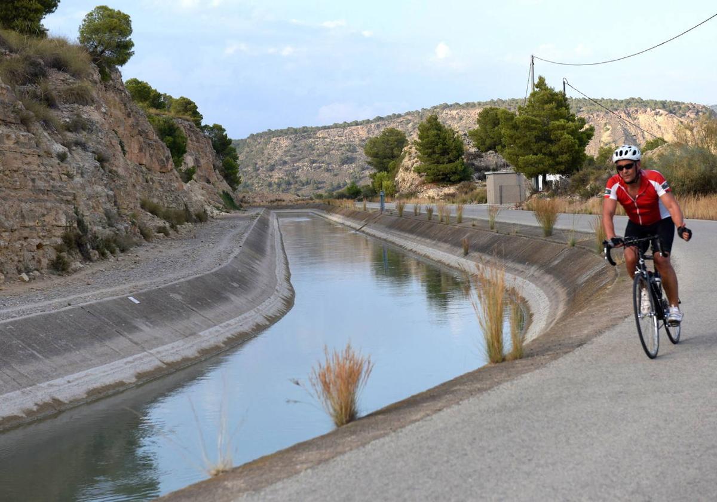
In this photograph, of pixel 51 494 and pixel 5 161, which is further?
pixel 5 161

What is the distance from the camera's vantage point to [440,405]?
6.95 meters

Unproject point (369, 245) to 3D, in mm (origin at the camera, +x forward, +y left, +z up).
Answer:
(42594, -556, 256)

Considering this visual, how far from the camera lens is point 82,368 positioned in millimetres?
12672

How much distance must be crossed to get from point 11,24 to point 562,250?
26.7m

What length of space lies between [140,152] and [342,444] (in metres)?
37.9

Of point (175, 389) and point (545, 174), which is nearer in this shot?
point (175, 389)

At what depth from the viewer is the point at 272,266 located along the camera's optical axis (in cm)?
2998

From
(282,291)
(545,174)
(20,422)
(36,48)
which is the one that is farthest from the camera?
(545,174)

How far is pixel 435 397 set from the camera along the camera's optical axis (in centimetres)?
752

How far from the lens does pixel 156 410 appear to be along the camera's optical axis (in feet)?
38.6

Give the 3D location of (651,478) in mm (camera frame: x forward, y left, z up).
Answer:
(4750, -1645, -1276)

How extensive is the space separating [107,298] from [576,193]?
38423 mm

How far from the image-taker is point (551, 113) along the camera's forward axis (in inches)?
2179

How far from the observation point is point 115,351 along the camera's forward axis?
1375 cm

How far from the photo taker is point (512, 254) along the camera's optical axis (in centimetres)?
2555

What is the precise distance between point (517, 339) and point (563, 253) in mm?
12976

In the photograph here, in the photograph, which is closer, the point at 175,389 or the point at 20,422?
the point at 20,422

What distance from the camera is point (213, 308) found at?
18.4 m

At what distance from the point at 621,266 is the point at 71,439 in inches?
420

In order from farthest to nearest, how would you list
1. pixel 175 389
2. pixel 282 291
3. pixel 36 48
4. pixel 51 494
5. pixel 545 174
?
1. pixel 545 174
2. pixel 36 48
3. pixel 282 291
4. pixel 175 389
5. pixel 51 494

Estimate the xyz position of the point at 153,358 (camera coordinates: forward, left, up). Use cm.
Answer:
(1420, 343, -180)

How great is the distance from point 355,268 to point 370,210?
3174 cm
